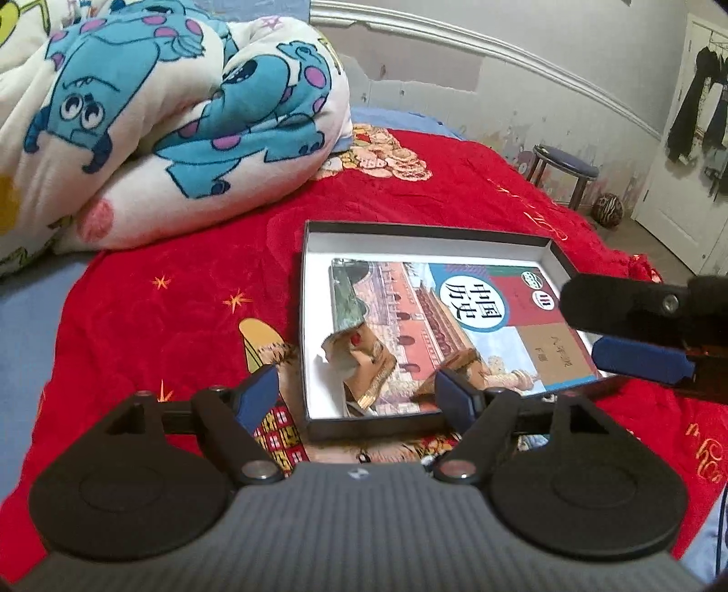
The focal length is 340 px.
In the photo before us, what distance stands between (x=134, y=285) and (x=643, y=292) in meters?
0.380

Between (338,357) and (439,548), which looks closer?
(439,548)

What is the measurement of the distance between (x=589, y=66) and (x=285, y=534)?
2.128 meters

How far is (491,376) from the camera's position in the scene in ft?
0.904

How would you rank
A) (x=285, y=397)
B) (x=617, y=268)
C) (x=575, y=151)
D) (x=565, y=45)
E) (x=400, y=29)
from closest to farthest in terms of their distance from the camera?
(x=285, y=397)
(x=617, y=268)
(x=400, y=29)
(x=565, y=45)
(x=575, y=151)

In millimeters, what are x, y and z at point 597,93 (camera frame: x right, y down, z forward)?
(1373, -1130, 1342)

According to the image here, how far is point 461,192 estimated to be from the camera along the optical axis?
0.541 m

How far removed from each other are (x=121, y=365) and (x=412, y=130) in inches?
31.24

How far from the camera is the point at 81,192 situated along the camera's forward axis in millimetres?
272

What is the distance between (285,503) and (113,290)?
32.7 centimetres

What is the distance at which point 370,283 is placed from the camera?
1.120ft

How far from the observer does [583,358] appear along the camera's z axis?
0.980ft

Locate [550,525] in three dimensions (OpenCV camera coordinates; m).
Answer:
(0.031, 0.039, 0.039)

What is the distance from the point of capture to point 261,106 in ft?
1.173

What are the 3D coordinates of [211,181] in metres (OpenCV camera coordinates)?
(-0.171, -0.125, 0.351)

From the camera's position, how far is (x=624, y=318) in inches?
3.02

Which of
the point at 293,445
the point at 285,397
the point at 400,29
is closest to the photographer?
the point at 293,445

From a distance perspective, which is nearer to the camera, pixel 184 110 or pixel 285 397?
pixel 285 397

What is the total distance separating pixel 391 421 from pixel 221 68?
0.459 metres

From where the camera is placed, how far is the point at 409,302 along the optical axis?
0.329 meters

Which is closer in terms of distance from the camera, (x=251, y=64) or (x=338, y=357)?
(x=338, y=357)

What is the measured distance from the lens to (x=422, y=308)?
326mm

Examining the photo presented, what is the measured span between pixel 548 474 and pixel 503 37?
1.603 meters
